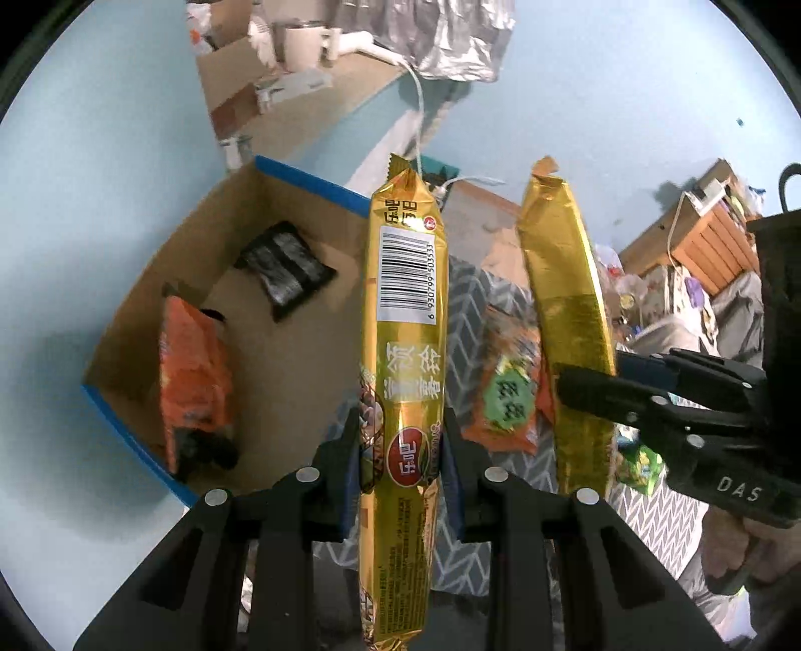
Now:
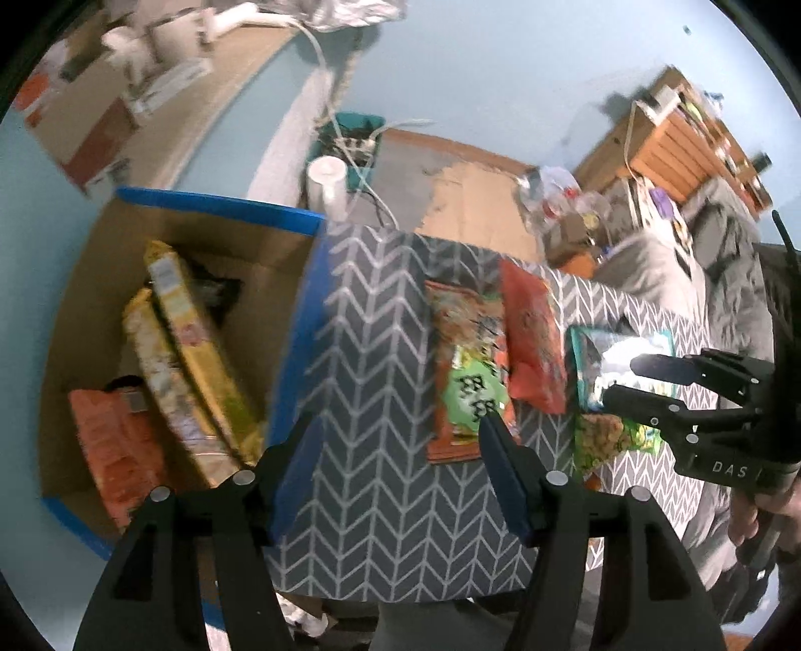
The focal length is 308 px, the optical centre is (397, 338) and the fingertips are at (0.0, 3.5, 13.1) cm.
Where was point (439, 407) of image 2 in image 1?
[477, 405]
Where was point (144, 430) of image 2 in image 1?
[226, 357]
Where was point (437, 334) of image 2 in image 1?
[487, 348]
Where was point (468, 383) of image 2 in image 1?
[506, 388]
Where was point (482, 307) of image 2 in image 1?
[526, 333]
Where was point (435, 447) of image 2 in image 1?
[467, 436]
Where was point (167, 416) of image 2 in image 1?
[249, 355]
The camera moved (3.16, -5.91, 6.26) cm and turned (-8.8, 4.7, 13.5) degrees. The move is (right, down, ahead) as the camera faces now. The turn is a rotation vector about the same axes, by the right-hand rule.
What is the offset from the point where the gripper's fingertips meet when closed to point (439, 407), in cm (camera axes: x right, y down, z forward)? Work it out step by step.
Same point in image 1: (477, 405)
Lens distortion: small
Corrected for the turn = (477, 405) rotated by (8.8, -4.7, -13.5) degrees = (457, 340)
Disparity in y = 340 - 407 = -67 px
Pixels from centre = 340 - 338 = 2 px
Depth = (focal length × move down - pixels from centre × move ahead) / disparity = (308 × (-5.91) - 2 × 6.26) / (-67) = (-1820.28 - 12.52) / (-67) = -1832.8 / (-67) = 27.4 cm
Right of the camera ≈ 3.8 cm
Down from the camera ≈ 6.3 cm
From the fingertips = (right, down, depth) - fingertips = (3.8, 6.3, 27.4) - (0.0, 3.5, 13.1) = (3.8, 2.8, 14.3) cm
Is that point where the fingertips would close? no
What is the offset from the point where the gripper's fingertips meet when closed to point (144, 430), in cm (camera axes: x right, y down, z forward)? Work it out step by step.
Same point in image 1: (226, 357)
Lens distortion: too large to triangulate
Depth by eye ≈ 18.9 cm
Right of the camera ≈ -21.7 cm
Down from the camera ≈ 7.9 cm
From the fingertips = (right, down, depth) - fingertips = (-21.7, 7.9, 18.9) - (0.0, 3.5, 13.1) = (-21.7, 4.4, 5.8) cm
Is that point where the fingertips would close? no
